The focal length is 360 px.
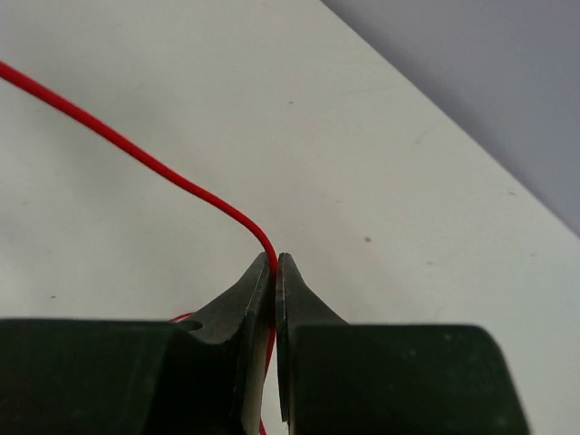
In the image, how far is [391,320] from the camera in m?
0.361

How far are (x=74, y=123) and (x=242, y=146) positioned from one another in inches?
8.12

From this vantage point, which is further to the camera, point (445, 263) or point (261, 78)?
point (261, 78)

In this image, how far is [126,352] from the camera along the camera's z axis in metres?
0.036

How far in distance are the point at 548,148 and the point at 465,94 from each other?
0.120 metres

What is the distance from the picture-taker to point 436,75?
0.482 m

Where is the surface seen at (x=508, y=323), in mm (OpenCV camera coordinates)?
(229, 105, 368)

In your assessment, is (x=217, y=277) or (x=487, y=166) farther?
(x=487, y=166)

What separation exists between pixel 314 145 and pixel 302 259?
150 millimetres

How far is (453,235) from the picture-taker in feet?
1.330

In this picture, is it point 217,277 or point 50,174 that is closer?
point 217,277

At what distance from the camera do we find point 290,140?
442mm

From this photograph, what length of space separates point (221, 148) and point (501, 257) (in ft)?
1.145

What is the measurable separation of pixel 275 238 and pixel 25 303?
25.2cm

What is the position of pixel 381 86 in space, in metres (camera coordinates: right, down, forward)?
(0.127, -0.189, 0.491)

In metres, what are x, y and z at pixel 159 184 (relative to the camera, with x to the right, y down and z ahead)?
(-0.148, -0.044, 0.403)

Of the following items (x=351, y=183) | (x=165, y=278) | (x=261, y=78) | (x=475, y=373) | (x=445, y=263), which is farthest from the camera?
(x=261, y=78)

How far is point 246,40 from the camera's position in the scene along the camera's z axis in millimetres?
509

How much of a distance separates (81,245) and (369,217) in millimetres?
313

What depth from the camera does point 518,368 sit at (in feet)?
1.149

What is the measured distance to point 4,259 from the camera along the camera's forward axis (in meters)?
0.355

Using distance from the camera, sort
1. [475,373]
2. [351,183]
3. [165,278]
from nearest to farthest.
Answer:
[475,373]
[165,278]
[351,183]

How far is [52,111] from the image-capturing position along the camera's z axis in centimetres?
43.4
